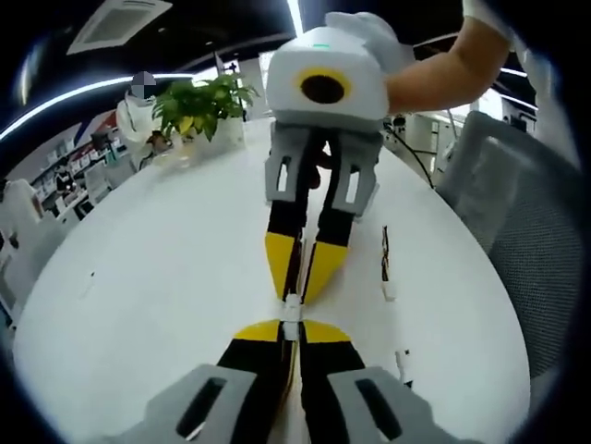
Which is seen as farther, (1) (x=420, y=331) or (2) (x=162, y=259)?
(2) (x=162, y=259)

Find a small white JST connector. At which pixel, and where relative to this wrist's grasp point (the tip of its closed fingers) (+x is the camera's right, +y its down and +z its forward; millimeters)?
(291, 310), offset (1, 7, 8)

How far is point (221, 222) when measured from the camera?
0.875ft

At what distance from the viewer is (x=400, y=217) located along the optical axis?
22.6 cm

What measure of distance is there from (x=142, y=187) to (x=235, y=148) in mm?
368

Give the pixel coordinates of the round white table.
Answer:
(158, 277)

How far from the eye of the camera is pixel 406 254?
0.582ft

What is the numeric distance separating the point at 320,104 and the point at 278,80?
29mm

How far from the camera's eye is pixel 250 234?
0.236 meters

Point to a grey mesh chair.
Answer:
[526, 213]

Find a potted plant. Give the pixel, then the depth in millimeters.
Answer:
(199, 102), 463 millimeters

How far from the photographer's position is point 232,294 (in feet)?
0.552

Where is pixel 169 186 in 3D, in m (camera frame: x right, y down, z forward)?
(-0.343, -0.122, 0.454)

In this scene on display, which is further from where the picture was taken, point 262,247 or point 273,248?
point 262,247

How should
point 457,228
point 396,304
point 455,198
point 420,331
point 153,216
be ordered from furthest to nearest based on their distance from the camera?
point 153,216
point 455,198
point 457,228
point 396,304
point 420,331

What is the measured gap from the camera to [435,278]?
0.147 meters

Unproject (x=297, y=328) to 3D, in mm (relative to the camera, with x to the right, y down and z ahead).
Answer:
(3, 65, 119)

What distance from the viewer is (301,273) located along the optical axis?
6.99 inches

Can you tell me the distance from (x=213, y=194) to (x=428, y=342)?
38.6 centimetres

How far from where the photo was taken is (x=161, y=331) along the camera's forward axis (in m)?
0.135

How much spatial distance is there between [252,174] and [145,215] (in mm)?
258
